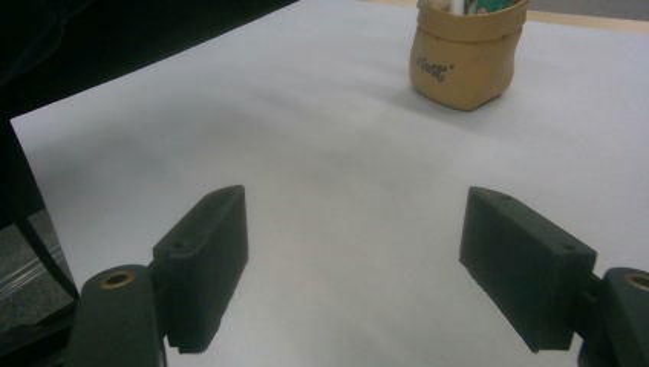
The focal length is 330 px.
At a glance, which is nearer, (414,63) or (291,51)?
(414,63)

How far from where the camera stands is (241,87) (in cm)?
37.2

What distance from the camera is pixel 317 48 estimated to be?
1.388 ft

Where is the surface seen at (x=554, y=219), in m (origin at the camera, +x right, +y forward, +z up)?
(0.132, 0.189, -0.021)

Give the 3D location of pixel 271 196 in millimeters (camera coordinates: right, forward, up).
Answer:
(-37, 237, -9)

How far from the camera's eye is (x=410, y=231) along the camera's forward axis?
0.20m

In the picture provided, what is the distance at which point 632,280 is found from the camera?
0.06 metres

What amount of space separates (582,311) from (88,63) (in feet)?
3.16

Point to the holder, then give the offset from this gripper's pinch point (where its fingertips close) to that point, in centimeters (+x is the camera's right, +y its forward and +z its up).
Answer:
(463,63), offset (9.6, 13.7, 9.7)

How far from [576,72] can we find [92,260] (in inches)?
16.37

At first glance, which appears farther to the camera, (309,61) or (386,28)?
(386,28)

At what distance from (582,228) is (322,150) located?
175 mm

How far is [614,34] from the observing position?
13.26 inches

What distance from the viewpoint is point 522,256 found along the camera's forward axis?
0.243 feet

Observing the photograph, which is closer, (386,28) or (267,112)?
(267,112)

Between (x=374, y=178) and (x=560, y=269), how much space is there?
173 millimetres

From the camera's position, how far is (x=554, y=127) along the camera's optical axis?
24.7 centimetres

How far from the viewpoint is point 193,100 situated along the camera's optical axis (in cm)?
36.5
